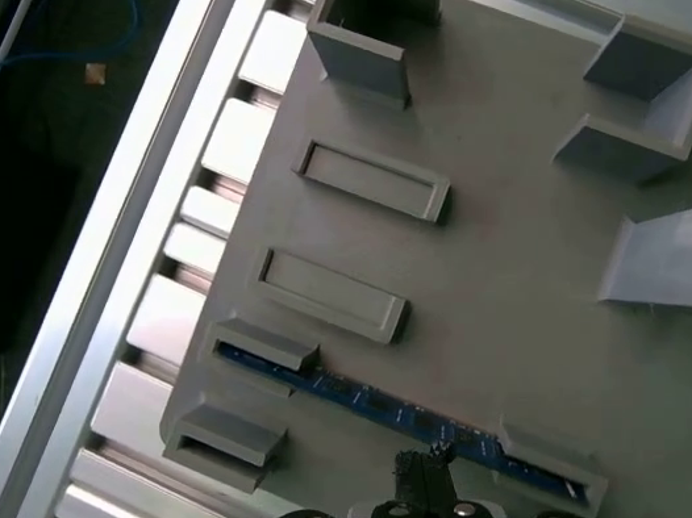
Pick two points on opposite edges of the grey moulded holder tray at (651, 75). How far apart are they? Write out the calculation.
Actual span ~ 4.9 cm
Edge pixels: (614, 175), (667, 29)
Apparent span = sqrt((667 - 614)**2 + (175 - 29)**2) = 155 px
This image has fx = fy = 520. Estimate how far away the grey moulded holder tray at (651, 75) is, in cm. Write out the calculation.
Distance from the camera = focal length * actual span / apparent span = 520 * 4.9 / 155 = 16.4 cm
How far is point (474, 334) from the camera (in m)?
0.198
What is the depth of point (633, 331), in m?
0.194
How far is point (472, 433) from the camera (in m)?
0.191
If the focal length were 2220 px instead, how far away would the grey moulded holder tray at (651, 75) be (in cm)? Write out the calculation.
Distance from the camera = focal length * actual span / apparent span = 2220 * 4.9 / 155 = 70.2 cm
